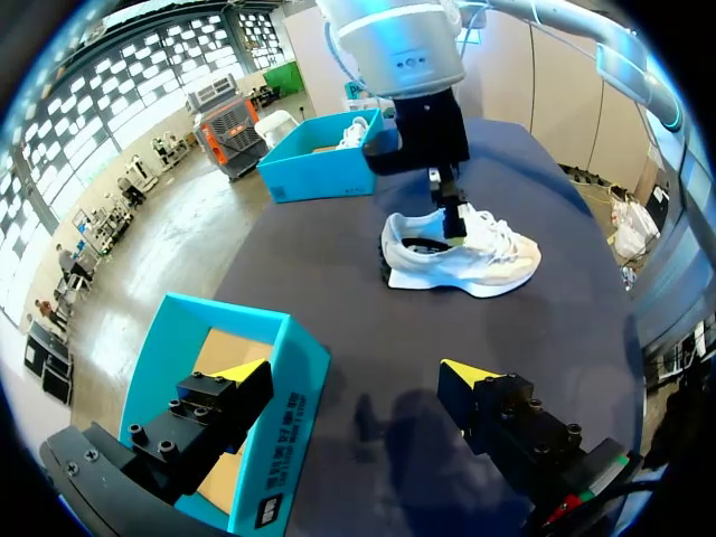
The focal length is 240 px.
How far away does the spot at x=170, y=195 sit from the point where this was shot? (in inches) Approx. 151 inches.
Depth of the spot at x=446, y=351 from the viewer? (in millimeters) Approx. 322 millimeters.
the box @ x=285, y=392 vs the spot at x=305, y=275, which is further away The spot at x=305, y=275.
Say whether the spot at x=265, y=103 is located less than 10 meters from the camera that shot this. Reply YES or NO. YES.
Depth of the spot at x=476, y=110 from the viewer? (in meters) Approx. 1.61 meters.
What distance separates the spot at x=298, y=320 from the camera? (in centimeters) Approx. 41 centimeters.
